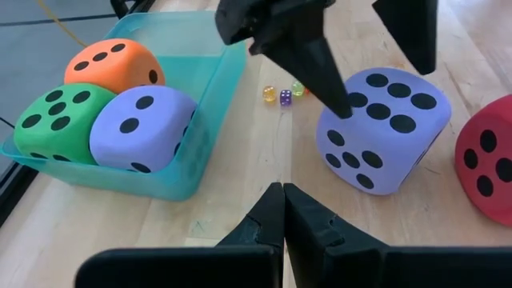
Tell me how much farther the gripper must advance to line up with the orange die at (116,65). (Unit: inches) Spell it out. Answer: Seven inches
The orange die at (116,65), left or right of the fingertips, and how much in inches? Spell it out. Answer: Left: six inches
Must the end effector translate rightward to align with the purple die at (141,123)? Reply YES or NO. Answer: NO
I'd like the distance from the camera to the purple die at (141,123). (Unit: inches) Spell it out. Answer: Nine inches
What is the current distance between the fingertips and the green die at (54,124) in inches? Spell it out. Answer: Nine inches
